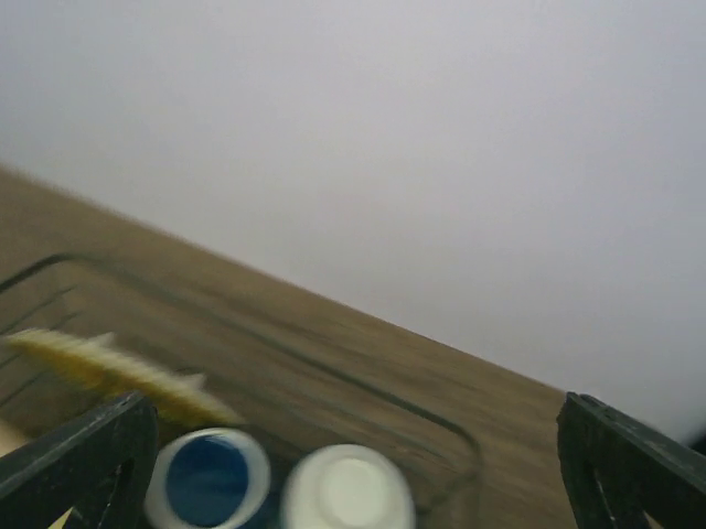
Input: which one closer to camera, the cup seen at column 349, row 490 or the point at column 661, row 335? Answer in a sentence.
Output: Depth-wise, of the cup seen at column 349, row 490 and the point at column 661, row 335, the nearer is the cup seen at column 349, row 490.
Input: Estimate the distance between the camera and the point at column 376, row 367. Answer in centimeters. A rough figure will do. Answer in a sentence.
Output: The z-distance from the camera to the point at column 376, row 367 is 51 cm.
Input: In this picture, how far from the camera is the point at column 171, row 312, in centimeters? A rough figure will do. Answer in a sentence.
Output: Seen from the camera, the point at column 171, row 312 lies at a depth of 51 cm.
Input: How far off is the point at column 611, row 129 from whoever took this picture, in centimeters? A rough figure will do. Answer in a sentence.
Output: The point at column 611, row 129 has a depth from the camera of 37 cm.
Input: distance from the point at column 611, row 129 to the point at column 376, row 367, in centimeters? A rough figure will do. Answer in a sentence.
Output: In the real scene, the point at column 611, row 129 and the point at column 376, row 367 are separated by 34 cm, point to point.
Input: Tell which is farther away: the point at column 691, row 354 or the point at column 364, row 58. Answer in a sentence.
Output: In this photo, of the point at column 691, row 354 and the point at column 364, row 58, the more distant one is the point at column 691, row 354.
